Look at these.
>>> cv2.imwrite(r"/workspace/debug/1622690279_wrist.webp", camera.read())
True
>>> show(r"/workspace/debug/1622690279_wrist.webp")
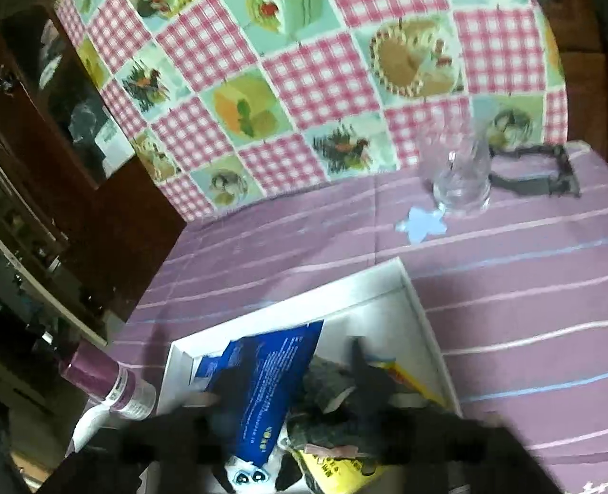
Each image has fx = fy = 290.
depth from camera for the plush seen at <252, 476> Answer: 156 millimeters
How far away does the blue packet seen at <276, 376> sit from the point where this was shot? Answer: 169 millimeters
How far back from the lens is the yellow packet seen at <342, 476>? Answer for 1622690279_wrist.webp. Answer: 146 millimeters
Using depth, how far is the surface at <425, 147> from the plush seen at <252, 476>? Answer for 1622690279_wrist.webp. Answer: 338 millimeters
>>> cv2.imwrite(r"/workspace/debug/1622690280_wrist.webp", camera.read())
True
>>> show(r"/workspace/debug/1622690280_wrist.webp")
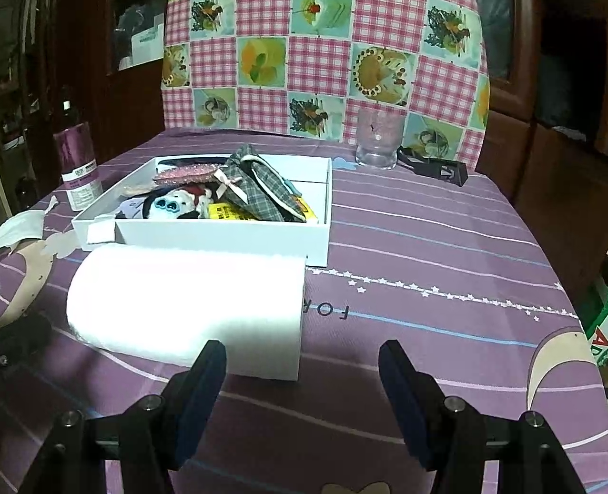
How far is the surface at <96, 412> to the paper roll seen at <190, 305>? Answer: 100 millimeters
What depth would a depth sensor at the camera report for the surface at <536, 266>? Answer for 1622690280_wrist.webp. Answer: 263 millimeters
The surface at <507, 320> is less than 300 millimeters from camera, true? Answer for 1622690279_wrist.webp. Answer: yes
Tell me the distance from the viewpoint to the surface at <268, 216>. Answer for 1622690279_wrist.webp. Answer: 510 millimeters
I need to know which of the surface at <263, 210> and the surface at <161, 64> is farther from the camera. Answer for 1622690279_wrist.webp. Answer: the surface at <263, 210>
